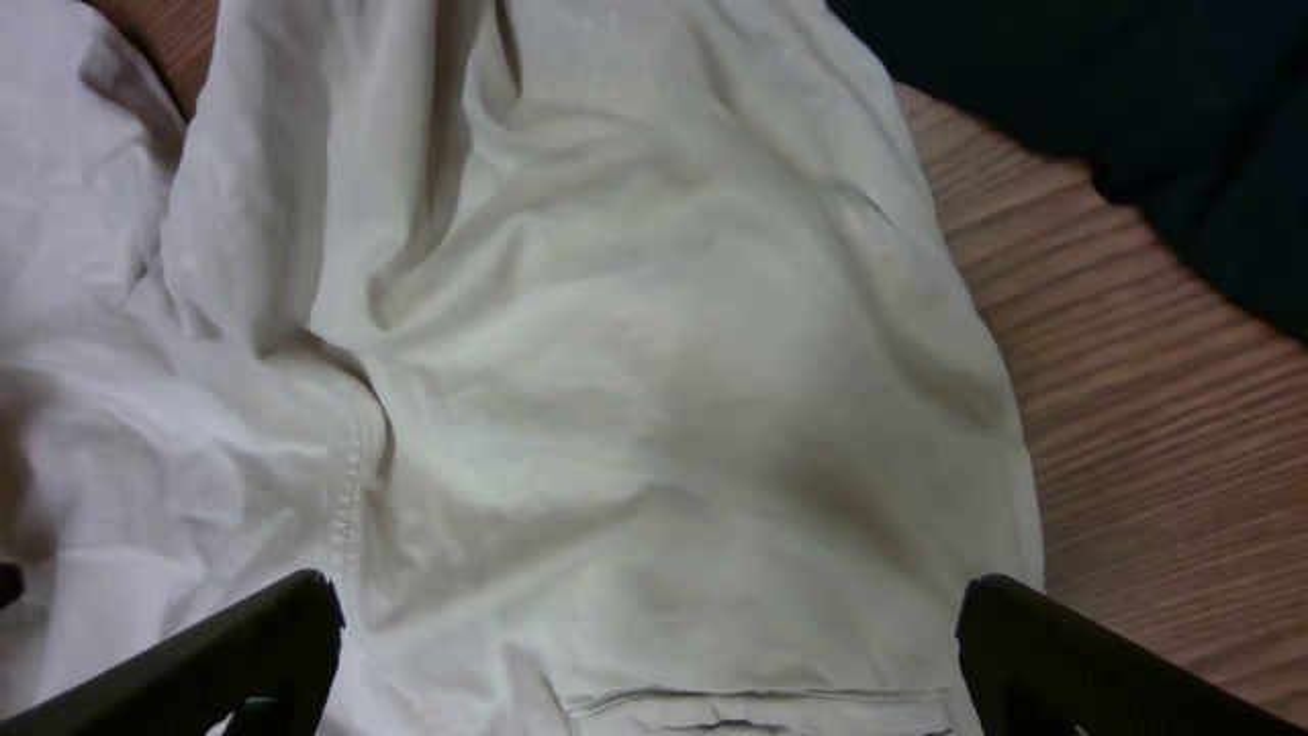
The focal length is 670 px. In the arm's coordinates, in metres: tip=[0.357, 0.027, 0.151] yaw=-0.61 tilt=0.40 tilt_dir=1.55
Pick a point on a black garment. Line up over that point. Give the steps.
Black garment: at (1151, 88)
Going straight down, the gripper lands at: (748, 419)
Gap right in the image ≈ 0.120 m
Gap up in the image ≈ 0.108 m
Image right, in the arm's axes = (cos(yaw), sin(yaw)) = (cos(-0.61), sin(-0.61)) = (0.820, -0.573)
Image up, in the arm's axes = (-sin(yaw), cos(yaw)) = (0.573, 0.820)
Move = gap right × image right + gap up × image up = 0.120 × (0.820, -0.573) + 0.108 × (0.573, 0.820) = (0.160, 0.020) m
Goal = tip + move = (0.357, 0.027) + (0.160, 0.020) = (0.517, 0.047) m
Distance to move = √(0.160² + 0.020²) = 0.161 m
Lined up before moving (within 0.02 m)? 0.161 ≥ 0.02, so no
